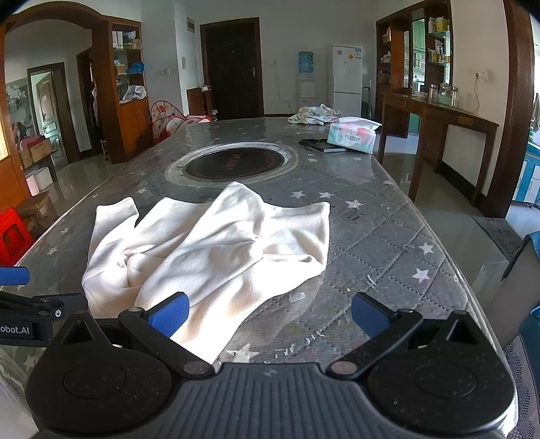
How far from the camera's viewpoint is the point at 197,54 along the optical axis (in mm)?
3396

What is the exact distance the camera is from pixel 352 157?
21.72 inches

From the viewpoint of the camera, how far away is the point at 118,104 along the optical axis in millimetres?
2523

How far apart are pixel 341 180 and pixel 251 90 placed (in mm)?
4296

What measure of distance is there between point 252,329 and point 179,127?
3241 millimetres

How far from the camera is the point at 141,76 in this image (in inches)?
114.58

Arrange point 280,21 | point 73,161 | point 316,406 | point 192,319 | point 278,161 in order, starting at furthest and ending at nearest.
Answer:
point 73,161
point 280,21
point 278,161
point 192,319
point 316,406

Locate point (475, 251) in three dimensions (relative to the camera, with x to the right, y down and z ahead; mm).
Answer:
(1323, 114, 1213)

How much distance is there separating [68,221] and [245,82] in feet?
14.398

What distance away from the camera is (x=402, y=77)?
9.806ft

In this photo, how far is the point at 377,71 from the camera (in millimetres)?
3420

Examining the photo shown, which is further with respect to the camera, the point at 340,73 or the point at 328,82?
the point at 328,82

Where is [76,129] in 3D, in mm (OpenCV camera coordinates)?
(-3609, -1930, 3307)

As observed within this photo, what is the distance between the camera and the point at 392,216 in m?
0.341

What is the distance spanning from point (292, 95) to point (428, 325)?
14.883 feet

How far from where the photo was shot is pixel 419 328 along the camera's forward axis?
0.240ft

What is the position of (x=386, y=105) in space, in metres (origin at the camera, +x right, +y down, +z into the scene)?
(1.044, -1.147, 1.856)

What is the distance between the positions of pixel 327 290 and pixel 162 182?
409 mm

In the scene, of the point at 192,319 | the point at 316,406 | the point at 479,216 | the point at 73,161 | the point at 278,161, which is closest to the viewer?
the point at 316,406

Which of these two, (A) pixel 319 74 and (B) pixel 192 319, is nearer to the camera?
(B) pixel 192 319

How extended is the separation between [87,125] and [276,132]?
4.430 metres

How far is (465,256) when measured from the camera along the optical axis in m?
1.186

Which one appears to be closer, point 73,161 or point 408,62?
point 408,62
